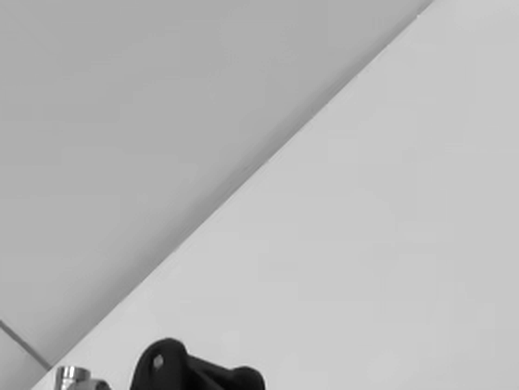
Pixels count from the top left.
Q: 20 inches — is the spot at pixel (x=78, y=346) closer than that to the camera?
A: No
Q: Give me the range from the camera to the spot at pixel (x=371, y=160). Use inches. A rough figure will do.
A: 27 inches
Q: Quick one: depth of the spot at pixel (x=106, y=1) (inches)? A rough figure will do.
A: 28 inches
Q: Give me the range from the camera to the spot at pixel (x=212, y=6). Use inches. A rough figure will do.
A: 29 inches
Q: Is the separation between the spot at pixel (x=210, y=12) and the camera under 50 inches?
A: Yes
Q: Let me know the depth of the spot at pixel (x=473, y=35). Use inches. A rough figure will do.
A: 29 inches
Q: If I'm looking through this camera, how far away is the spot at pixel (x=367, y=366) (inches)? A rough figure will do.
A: 22 inches
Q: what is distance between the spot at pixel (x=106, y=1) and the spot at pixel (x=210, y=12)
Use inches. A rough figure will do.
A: 3 inches
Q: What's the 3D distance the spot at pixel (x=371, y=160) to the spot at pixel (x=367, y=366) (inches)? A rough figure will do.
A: 7 inches
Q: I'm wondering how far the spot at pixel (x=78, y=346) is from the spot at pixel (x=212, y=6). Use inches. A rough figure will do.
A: 10 inches
